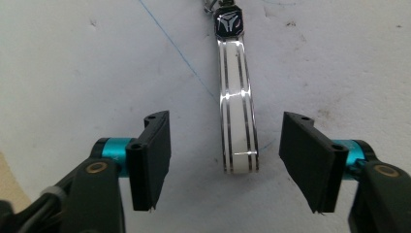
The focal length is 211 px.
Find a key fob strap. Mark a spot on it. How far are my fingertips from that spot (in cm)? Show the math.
Where the fingertips would meet: at (223, 130), depth ≈ 11.4 cm
Key fob strap: at (237, 126), depth ≈ 10.4 cm
Ahead = object depth - fingertip depth = 10.4 - 11.4 = -1.0 cm
Right of the fingertips ≈ 0.6 cm
Down from the fingertips ≈ -0.2 cm
Total distance = √(ahead² + right² + down²) = √((-1.0)² + 0.6² + (-0.2)²) = 1.2 cm
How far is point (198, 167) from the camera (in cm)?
12.5
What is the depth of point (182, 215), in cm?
12.6
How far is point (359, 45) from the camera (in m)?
0.116
